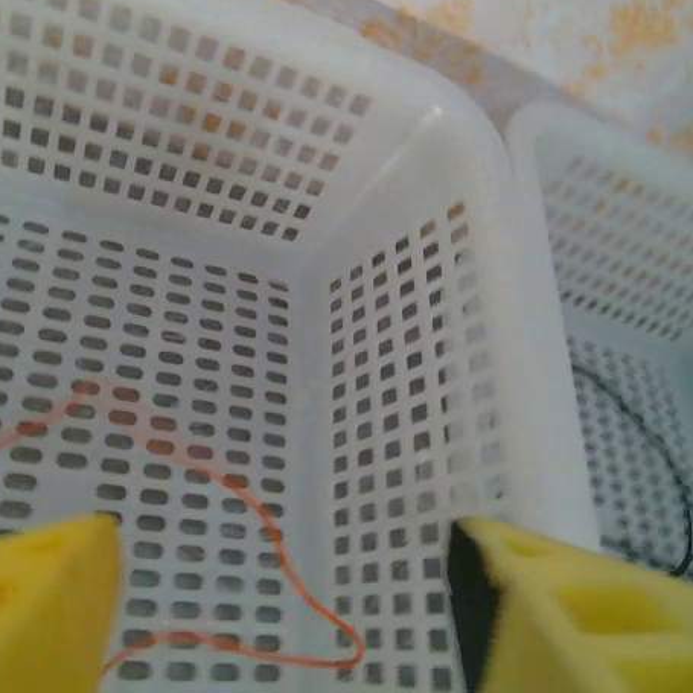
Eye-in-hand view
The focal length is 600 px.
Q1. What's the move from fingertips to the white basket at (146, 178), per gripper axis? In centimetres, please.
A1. 5.8 to the left / 1.8 up / 18.7 forward

